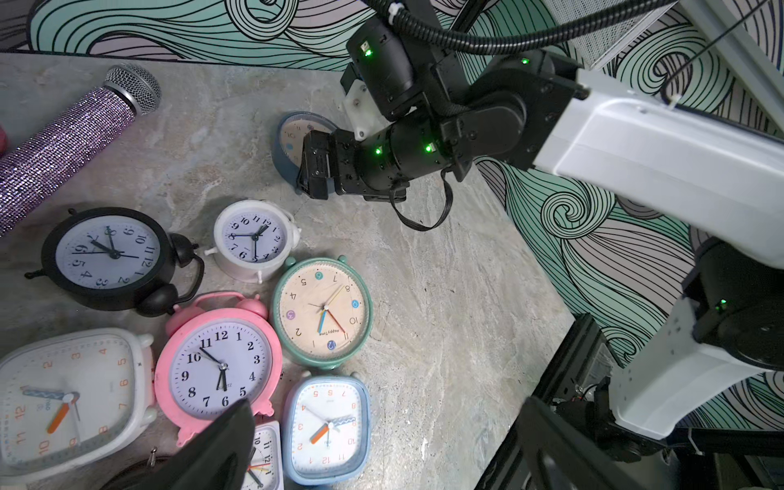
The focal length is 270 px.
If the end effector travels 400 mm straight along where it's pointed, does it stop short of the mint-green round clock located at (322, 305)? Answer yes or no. No
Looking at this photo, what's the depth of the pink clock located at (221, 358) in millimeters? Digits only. 273
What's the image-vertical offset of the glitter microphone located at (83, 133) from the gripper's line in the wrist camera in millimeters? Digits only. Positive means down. -61
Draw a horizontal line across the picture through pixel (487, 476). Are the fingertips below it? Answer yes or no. No
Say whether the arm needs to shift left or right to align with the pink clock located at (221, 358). left
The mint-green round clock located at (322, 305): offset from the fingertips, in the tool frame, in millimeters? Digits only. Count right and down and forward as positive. -79, 123, 213
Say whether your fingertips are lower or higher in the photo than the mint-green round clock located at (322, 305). Lower
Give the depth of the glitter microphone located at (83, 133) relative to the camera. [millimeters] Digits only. 287
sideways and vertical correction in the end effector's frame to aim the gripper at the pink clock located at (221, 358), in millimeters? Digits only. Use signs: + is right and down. -164, 125
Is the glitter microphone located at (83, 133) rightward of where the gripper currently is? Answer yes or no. No
